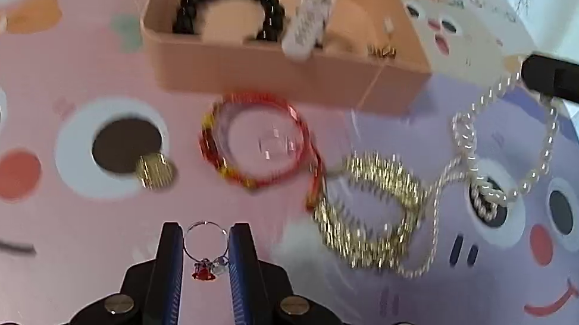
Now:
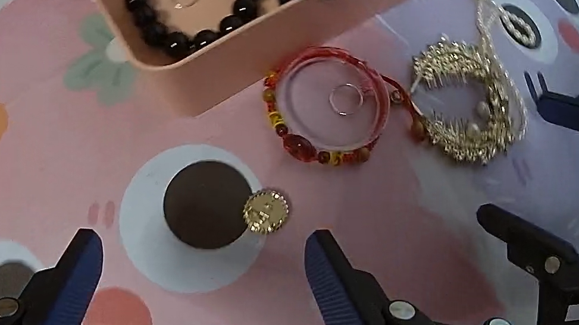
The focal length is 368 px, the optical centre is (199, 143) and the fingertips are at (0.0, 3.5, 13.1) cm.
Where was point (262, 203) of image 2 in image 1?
[154, 163]
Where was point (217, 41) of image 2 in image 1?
[201, 42]
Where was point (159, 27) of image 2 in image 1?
[189, 24]
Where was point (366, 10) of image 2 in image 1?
[342, 99]
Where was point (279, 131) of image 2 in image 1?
[205, 129]
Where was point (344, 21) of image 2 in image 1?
[317, 96]
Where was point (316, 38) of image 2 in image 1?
[284, 93]
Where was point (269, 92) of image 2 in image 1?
[220, 103]
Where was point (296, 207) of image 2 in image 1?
[178, 184]
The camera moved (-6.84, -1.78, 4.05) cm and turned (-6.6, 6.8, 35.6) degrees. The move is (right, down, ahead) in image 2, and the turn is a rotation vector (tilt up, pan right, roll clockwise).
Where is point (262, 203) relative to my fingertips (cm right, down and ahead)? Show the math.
Match in image 1: (154, 163)
Lens distortion: small
Corrected for the turn = (154, 163) rotated by (6.6, -6.8, -35.6) degrees = (120, 159)
Parallax in x = 120 - 262 = -142 px
Pixels from centre = 120 - 199 = -79 px
Depth = (focal length · move right - pixels from centre · move ahead) / parallax = (368 · (-6.84) - (-79) · 4.05) / (-142) = (-2517.12 - (-319.95)) / (-142) = -2197.17 / (-142) = 15.5 cm
Right of the camera = (x - centre x) · depth / focal length = (262 - 199) · 15.5 / 368 = 2.7 cm
Down from the camera = (y - centre y) · depth / focal length = (203 - 143) · 15.5 / 368 = 2.5 cm
Offset = (right, down, depth) - fingertips = (2.7, 2.5, 15.5) - (0.0, 3.5, 13.1) = (2.7, -1.0, 2.4) cm
Between the fingers? no
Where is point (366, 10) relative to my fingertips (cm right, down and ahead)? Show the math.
Match in image 1: (342, 99)
Lens distortion: too large to triangulate
Estimated depth ≈ 17.9 cm
Right of the camera ≈ 9.3 cm
Down from the camera ≈ -7.4 cm
Offset = (right, down, depth) - fingertips = (9.3, -7.4, 17.9) - (0.0, 3.5, 13.1) = (9.3, -10.9, 4.8) cm
Between the fingers? no
